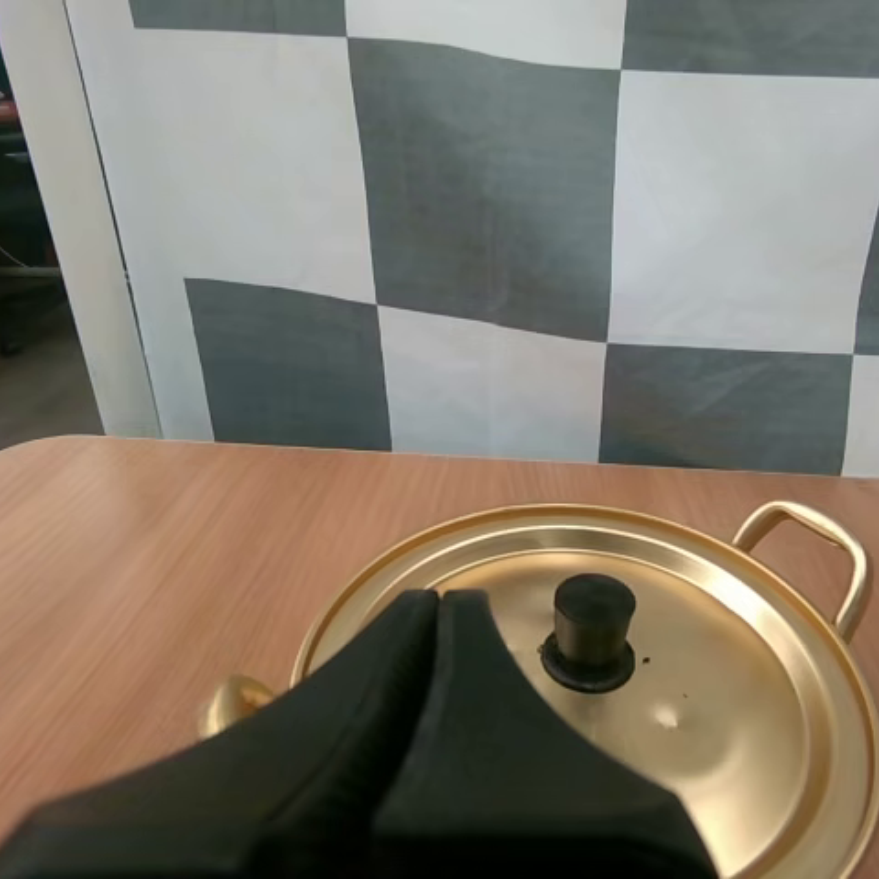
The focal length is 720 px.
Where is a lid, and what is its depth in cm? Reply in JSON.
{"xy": [729, 694], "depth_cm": 21.6}
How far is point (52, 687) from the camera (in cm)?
29.2
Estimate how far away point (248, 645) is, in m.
0.317
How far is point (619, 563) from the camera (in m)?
0.275
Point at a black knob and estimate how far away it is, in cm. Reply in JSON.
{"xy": [586, 654], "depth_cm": 22.0}
